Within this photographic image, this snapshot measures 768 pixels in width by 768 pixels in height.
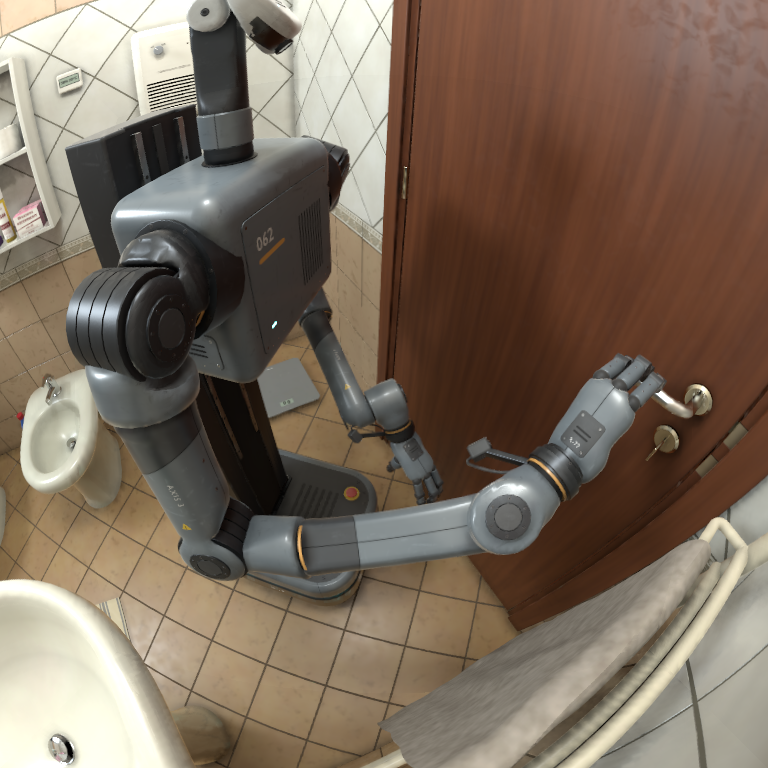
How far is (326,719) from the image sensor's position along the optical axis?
2.879 feet

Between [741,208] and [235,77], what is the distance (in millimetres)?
568

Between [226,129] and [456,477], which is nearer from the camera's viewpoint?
[226,129]

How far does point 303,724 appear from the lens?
85.9 centimetres

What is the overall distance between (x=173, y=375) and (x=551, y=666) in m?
0.438

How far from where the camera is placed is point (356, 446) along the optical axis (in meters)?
1.587

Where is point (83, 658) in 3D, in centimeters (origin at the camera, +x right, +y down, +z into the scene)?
(-49.5, 45.2, 40.0)

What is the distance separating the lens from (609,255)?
47.3cm

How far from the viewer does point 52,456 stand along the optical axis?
1.120 m

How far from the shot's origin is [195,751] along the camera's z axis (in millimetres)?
609

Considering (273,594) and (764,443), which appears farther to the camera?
(273,594)

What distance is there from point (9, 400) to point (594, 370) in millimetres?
2219

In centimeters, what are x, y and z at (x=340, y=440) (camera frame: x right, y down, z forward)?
(-17.9, 23.2, 160.4)

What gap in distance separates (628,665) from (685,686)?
0.210 metres

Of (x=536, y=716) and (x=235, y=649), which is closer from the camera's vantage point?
(x=536, y=716)

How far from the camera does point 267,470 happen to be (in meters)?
1.012

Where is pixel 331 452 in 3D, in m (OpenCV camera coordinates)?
(-0.211, 0.276, 1.562)

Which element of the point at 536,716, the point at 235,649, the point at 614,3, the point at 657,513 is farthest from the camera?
the point at 235,649

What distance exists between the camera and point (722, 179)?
28.2cm

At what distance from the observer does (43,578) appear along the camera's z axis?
1.026m

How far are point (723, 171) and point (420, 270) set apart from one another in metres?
0.715

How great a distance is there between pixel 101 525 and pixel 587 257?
1785 mm

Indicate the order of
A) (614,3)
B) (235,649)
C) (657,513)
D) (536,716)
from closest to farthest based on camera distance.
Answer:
1. (536,716)
2. (614,3)
3. (657,513)
4. (235,649)
